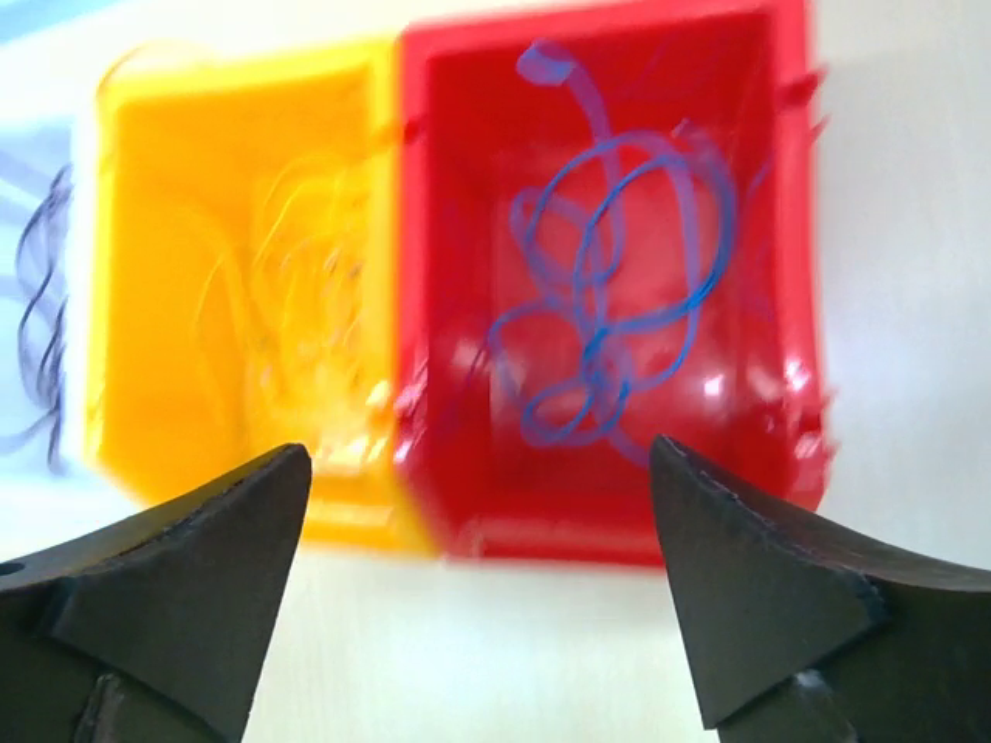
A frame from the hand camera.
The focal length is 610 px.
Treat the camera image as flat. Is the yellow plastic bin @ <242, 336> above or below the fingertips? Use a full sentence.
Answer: The yellow plastic bin @ <242, 336> appears above the fingertips in the camera image.
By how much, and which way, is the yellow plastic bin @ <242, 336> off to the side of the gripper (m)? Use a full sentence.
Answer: Measured sideways from the fingers, the position of the yellow plastic bin @ <242, 336> is 0.103 m to the left.
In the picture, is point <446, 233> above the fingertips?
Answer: Yes.
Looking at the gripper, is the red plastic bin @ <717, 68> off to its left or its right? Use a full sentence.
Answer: Relative to my fingers, the red plastic bin @ <717, 68> is on my right.
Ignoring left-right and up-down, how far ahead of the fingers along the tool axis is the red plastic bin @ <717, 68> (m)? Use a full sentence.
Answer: To be level with the red plastic bin @ <717, 68>, the gripper must still advance 0.125 m.
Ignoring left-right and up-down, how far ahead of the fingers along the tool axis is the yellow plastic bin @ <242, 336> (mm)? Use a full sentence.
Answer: The gripper's remaining advance to be level with the yellow plastic bin @ <242, 336> is 99 mm.
